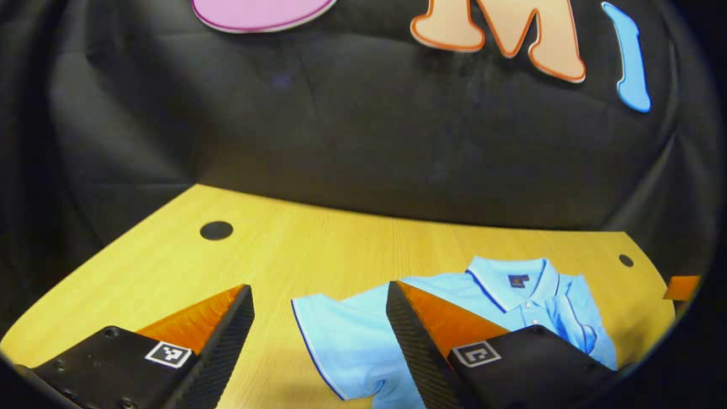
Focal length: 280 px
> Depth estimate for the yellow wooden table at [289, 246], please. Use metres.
0.364
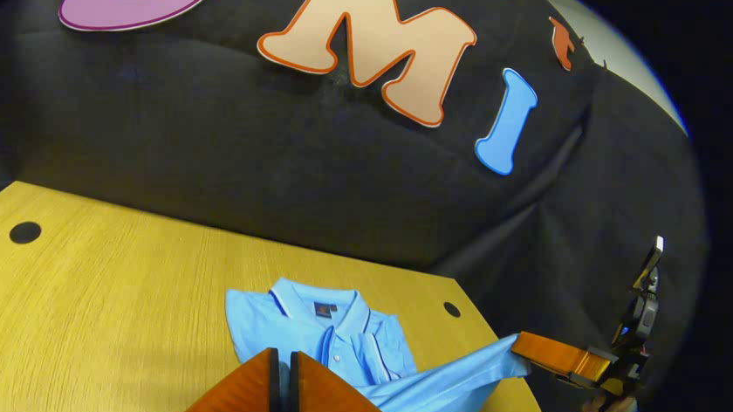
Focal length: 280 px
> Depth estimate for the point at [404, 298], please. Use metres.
0.508
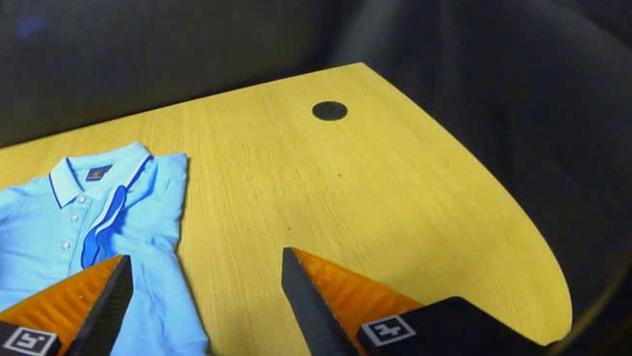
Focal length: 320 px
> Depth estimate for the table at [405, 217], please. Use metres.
0.342
